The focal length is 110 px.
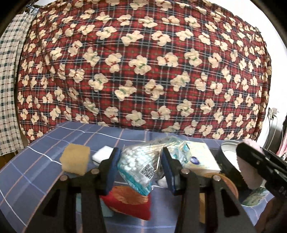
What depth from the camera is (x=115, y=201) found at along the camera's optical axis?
0.399 feet

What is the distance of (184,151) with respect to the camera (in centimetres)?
13.6

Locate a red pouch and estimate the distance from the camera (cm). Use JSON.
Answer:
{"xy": [128, 202], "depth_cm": 12.2}

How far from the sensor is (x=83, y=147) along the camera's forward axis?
8.82 inches

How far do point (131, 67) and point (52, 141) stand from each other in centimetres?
37.0

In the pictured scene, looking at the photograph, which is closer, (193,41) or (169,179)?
(169,179)

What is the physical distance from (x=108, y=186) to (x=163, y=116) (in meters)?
0.38

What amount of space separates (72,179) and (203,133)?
539 mm

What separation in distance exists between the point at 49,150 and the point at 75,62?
340 millimetres

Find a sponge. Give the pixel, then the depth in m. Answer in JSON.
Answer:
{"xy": [75, 161], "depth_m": 0.183}

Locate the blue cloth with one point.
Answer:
(36,172)

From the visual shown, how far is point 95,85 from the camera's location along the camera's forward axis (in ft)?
1.22

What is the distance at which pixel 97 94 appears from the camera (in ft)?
1.27

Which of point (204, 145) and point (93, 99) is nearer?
point (204, 145)

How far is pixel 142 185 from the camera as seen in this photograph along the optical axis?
0.09 meters

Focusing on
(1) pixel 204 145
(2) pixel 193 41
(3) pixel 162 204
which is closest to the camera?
(3) pixel 162 204

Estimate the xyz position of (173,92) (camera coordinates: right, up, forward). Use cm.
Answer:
(12.2, 11.1, 38.7)

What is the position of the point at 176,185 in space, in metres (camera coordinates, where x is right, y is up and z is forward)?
(0.026, -0.046, 0.067)

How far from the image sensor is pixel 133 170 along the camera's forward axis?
0.10 m

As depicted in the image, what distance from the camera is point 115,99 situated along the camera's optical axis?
39.1 cm
